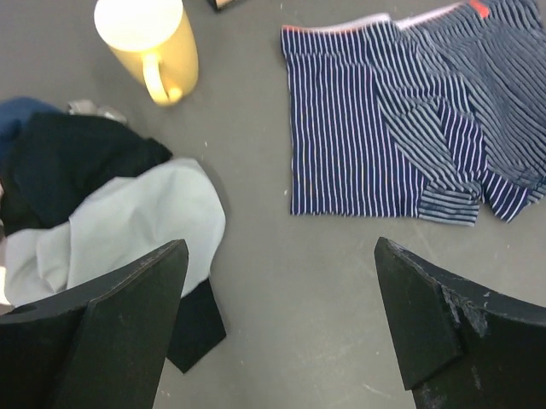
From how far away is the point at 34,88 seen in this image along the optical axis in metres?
0.402

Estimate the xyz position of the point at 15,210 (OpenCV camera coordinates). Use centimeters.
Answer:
(-24.4, 0.5, 30.7)

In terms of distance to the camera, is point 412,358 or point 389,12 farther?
point 389,12

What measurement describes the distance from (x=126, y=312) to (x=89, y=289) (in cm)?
1.2

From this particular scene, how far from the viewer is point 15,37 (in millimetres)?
420

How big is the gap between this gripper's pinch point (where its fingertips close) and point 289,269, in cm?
20.1

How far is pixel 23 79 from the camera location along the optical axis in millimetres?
405

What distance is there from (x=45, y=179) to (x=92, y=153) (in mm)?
44

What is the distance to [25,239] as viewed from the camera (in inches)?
11.05

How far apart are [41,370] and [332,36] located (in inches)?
16.92

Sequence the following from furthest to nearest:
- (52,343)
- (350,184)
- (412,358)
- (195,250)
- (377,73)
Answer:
1. (377,73)
2. (350,184)
3. (195,250)
4. (412,358)
5. (52,343)

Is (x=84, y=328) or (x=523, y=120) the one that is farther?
(x=523, y=120)

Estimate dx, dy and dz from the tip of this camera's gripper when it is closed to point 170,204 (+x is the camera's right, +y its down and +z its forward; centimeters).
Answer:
(-10.6, -2.0, 17.8)

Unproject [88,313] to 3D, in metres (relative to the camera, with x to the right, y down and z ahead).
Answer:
(-0.043, 0.025, 0.075)

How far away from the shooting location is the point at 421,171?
1.189 ft

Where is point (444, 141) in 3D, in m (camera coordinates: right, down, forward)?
(0.187, -0.070, 0.369)

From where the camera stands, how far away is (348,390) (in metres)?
0.316

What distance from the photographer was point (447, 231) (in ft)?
1.142

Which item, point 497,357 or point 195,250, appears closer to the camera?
point 497,357

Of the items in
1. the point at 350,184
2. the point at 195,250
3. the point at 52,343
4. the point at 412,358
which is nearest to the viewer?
the point at 52,343

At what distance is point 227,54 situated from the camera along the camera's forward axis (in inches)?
15.96

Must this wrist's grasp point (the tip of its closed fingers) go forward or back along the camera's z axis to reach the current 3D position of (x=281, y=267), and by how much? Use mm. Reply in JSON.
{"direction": "forward", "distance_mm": 196}

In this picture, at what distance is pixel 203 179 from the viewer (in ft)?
1.107

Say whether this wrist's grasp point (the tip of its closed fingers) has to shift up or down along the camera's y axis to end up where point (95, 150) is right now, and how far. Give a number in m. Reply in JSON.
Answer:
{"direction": "up", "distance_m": 0.069}

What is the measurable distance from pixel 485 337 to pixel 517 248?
0.343 metres

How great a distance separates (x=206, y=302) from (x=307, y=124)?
221 mm

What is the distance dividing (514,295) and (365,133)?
22.5 cm
